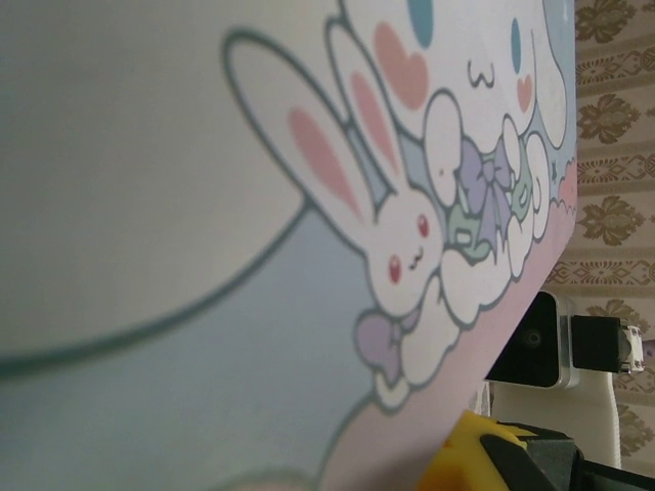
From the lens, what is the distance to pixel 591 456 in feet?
0.532

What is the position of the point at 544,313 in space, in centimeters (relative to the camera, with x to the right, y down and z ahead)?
(9.5, 3.0, 17.5)

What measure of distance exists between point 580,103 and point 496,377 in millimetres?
537

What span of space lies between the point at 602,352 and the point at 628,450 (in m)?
0.506

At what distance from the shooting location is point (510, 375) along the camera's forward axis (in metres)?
0.181

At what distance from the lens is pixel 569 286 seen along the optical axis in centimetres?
56.4

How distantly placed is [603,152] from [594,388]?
50.3cm

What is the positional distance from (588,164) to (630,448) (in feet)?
1.262

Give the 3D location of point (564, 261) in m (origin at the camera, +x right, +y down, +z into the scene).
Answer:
(0.335, 0.022, 0.567)

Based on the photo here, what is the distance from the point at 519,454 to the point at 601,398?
139 mm

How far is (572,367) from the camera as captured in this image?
16.7 cm

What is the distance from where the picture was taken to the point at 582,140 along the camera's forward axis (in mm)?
559

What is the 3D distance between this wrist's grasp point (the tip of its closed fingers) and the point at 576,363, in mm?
126

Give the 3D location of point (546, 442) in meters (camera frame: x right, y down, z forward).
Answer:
(0.066, 0.060, 0.121)

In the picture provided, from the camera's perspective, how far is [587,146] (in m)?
0.556

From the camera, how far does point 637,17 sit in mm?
532

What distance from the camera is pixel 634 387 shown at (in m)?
0.520

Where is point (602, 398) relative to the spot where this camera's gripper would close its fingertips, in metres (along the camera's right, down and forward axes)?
(0.111, 0.029, 0.070)

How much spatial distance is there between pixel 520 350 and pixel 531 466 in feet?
0.450

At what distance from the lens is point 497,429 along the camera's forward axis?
2.60 inches
